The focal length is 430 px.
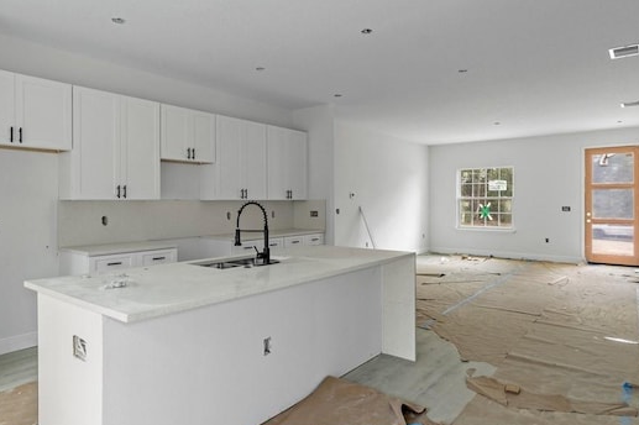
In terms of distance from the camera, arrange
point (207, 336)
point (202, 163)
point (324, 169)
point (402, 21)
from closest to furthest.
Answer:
1. point (207, 336)
2. point (402, 21)
3. point (202, 163)
4. point (324, 169)

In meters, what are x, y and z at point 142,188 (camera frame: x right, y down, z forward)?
(-1.82, -0.25, 4.25)

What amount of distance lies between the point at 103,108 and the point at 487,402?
3984 millimetres

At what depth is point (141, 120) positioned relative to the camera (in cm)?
421

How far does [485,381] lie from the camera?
10.6ft

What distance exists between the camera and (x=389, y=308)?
373 cm

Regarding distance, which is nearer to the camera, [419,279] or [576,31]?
[576,31]

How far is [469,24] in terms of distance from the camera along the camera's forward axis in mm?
3420

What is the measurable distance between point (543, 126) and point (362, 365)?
663 cm

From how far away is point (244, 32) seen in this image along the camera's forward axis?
3491 millimetres

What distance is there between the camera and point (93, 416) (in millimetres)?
1771

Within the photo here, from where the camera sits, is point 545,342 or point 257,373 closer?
point 257,373

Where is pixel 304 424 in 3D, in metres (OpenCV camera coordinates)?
(-0.09, 1.23, 2.49)

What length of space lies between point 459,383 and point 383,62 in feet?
9.82

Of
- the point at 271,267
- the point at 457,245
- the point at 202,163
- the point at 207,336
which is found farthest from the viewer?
the point at 457,245

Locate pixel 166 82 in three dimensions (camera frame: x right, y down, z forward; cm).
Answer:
(-177, -150, 477)

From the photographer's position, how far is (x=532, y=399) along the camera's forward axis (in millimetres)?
2959

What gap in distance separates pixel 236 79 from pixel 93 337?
372 cm

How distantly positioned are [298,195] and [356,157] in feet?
6.97

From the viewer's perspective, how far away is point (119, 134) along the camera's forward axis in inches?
158

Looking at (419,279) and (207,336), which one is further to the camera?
(419,279)

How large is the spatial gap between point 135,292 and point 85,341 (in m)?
0.29

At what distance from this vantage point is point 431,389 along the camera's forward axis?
3.08 meters
